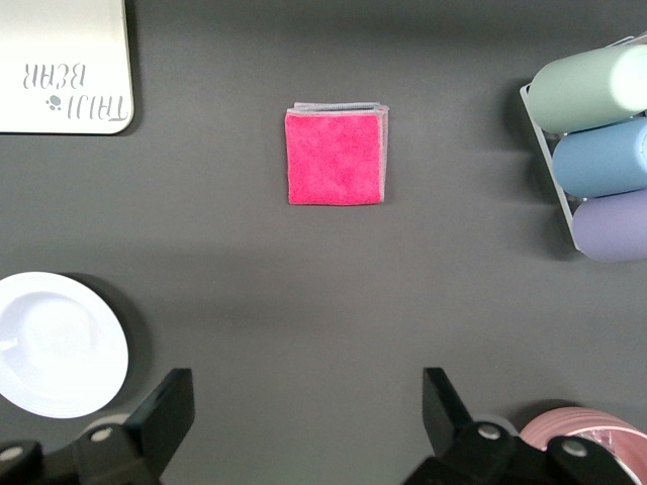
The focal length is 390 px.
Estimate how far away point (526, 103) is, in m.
0.46
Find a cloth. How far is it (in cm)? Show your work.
Pixel: (336, 156)
Edges: (336, 103), (336, 205)
Apparent size = 205 − 103 = 102 px
True size ≈ 12.4 cm
Depth = focal length × true size ÷ apparent size = 390 × 12.4 ÷ 102 = 47.4 cm
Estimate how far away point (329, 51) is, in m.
0.47
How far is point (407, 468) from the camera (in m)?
0.58
